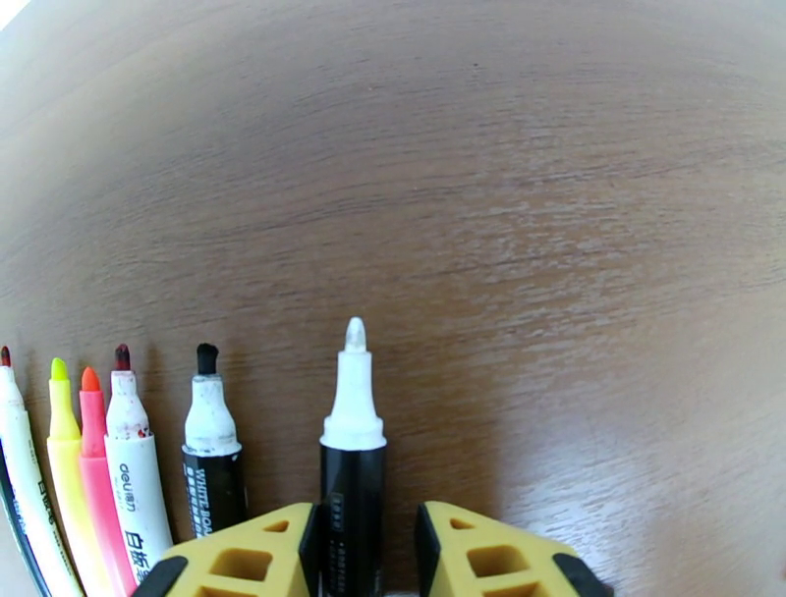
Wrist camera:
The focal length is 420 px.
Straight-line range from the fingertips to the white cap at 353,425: 0.028 meters.
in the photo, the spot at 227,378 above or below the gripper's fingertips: Above.
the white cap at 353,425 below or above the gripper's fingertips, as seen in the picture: Above.
